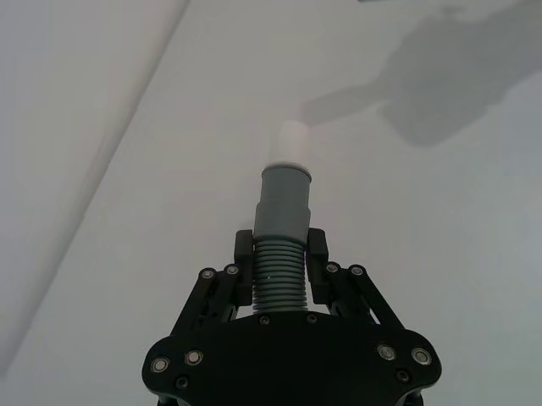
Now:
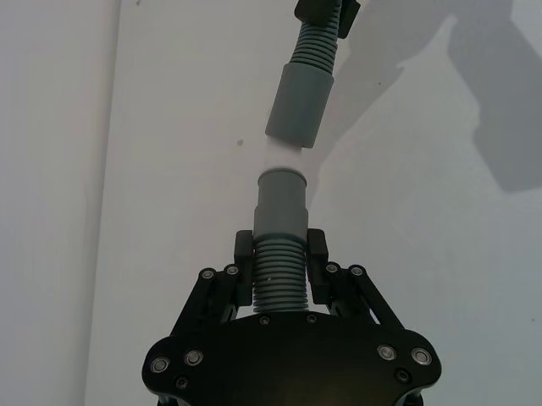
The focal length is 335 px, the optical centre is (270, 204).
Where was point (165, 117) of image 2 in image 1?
[218, 96]
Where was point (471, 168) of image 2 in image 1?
[517, 237]
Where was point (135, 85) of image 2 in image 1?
[197, 58]
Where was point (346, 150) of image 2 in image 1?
[392, 181]
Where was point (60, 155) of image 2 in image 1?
[102, 98]
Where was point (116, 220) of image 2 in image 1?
[137, 177]
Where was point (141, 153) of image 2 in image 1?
[183, 122]
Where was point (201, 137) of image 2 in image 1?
[249, 125]
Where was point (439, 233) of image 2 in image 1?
[468, 291]
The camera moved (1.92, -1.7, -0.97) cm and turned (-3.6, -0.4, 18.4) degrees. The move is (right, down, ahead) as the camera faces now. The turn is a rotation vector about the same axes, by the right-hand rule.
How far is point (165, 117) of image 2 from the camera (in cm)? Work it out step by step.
Same point in image 1: (218, 96)
Lens distortion: small
With the camera's turn undone = (218, 96) rotated by (3.6, 0.4, -18.4) degrees = (184, 95)
Disparity in y = 95 - 117 = -22 px
Pixels from centre = 95 - 204 = -109 px
Depth = (focal length · move down - pixels from centre · move ahead) / disparity = (335 · (-1.7) - (-109) · (-0.97)) / (-22) = (-569.5 - 105.73) / (-22) = -675.23 / (-22) = 30.7 cm
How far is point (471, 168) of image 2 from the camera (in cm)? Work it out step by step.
Same point in image 1: (517, 237)
Lens distortion: small
With the camera's turn undone = (517, 237) rotated by (3.6, 0.4, -18.4) degrees = (516, 136)
Disparity in x = 516 - 471 = 45 px
Pixels from centre = 516 - 270 = 246 px
Depth = (focal length · move right - pixels from centre · move ahead) / disparity = (335 · 1.92 - 246 · (-0.97)) / 45 = (643.2 - (-238.62)) / 45 = 881.82 / 45 = 19.6 cm
